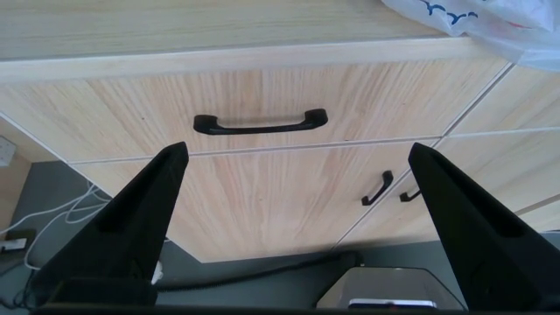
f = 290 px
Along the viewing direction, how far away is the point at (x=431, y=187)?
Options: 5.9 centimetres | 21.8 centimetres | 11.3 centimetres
11.3 centimetres
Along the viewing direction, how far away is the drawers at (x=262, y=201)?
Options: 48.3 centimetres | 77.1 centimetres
48.3 centimetres
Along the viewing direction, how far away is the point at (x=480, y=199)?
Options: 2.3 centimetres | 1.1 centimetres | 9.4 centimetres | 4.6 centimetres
9.4 centimetres
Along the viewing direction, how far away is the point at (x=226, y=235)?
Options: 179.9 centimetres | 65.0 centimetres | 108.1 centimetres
65.0 centimetres
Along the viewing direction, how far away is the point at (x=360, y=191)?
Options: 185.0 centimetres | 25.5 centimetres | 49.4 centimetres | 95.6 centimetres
49.4 centimetres
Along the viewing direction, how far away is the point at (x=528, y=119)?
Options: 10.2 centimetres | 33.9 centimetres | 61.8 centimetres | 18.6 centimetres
33.9 centimetres
